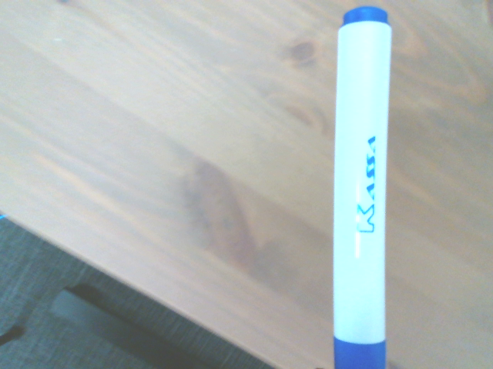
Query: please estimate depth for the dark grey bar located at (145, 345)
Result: 112.1 cm.
